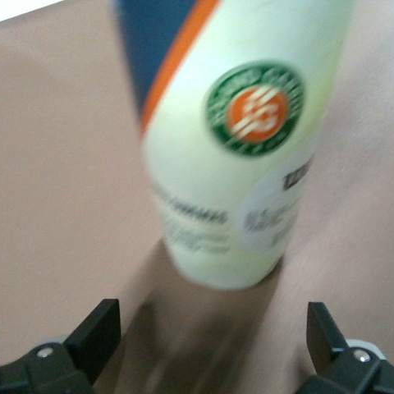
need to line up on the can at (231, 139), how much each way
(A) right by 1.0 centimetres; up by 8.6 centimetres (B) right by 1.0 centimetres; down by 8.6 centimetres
A
